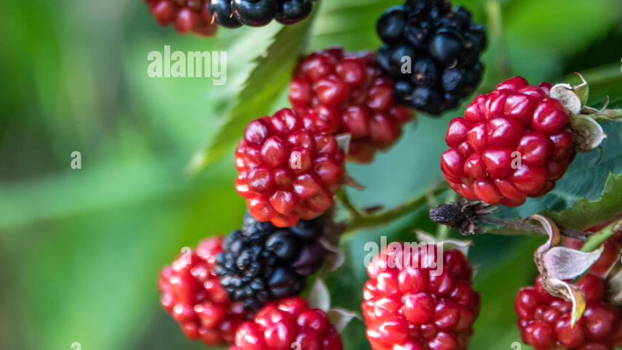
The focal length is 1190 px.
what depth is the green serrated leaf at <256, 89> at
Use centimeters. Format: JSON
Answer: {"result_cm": 17.0}
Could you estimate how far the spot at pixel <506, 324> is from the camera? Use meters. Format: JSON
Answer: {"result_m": 0.193}
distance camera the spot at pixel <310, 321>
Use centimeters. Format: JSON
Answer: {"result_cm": 15.3}
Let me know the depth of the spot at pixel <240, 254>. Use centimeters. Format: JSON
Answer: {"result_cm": 16.1}
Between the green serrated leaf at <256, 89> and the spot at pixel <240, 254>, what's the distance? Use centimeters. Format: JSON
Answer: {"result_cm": 2.4}
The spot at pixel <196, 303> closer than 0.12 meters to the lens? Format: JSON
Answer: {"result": false}
